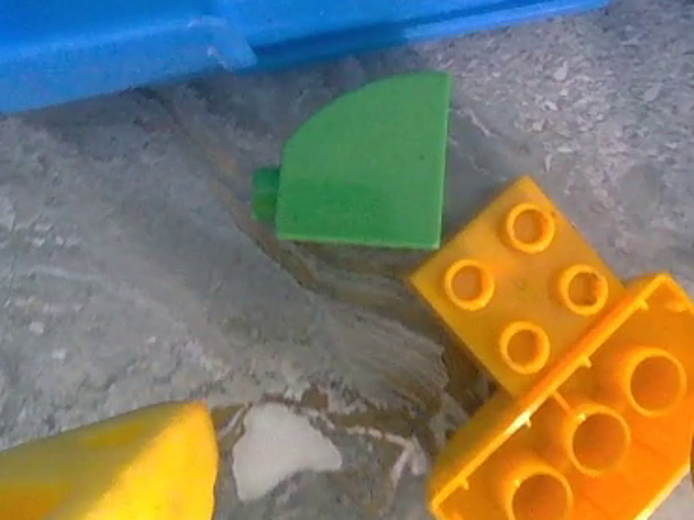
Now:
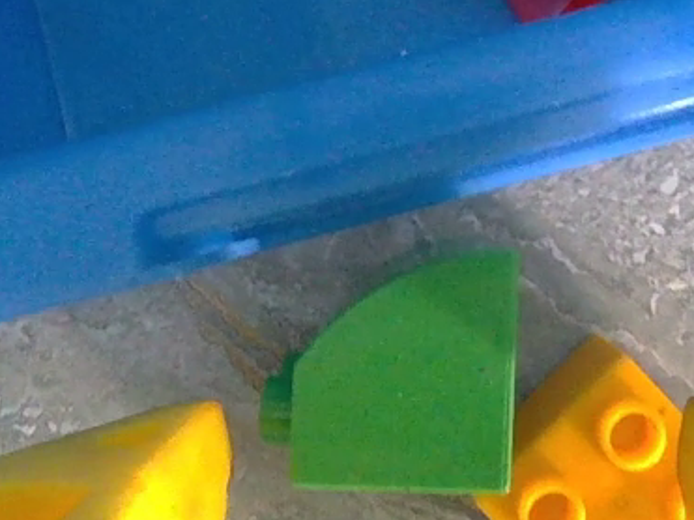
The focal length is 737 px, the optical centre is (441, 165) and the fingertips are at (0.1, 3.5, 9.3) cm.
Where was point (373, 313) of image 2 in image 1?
[340, 109]
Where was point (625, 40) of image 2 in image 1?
out of view
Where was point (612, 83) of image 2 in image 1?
out of view
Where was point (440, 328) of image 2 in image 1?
[389, 120]
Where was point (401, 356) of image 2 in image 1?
[360, 139]
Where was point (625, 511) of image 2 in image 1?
[524, 288]
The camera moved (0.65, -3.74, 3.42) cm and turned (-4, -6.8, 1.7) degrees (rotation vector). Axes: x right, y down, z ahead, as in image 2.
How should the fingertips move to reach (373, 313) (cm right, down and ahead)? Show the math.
In image 1: (340, 109)
Lens distortion: small
Corrected for the turn = (340, 109) rotated by (4, 6.8, -1.7) degrees = (425, 59)
Disparity in y = 59 - 313 = -254 px
Pixels from centre = 59 - 165 = -106 px
Depth = (focal length * move down - pixels from centre * move ahead) / disparity = (737 * (-3.74) - (-106) * 3.42) / (-254) = (-2756.38 - (-362.52)) / (-254) = -2393.86 / (-254) = 9.4 cm
Right of the camera = (x - centre x) * depth / focal length = (373 - 441) * 9.4 / 737 = -0.9 cm
Down from the camera = (y - centre y) * depth / focal length = (313 - 165) * 9.4 / 737 = 1.9 cm
Offset = (right, down, depth) - fingertips = (-0.9, 1.9, 9.4) - (0.1, 3.5, 9.3) = (-1.0, -1.6, 0.1) cm
Between the fingers? maybe
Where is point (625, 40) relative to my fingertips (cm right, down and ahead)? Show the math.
In image 1: out of view, so can't triangulate
Depth ~ 7.3 cm
Right of the camera = (x - centre x) * depth / focal length = (625 - 441) * 7.3 / 737 = 1.8 cm
Down from the camera = (y - centre y) * depth / focal length = (40 - 165) * 7.3 / 737 = -1.2 cm
Offset = (right, down, depth) - fingertips = (1.8, -1.2, 7.3) - (0.1, 3.5, 9.3) = (1.7, -4.7, -2.0) cm
Between the fingers? no
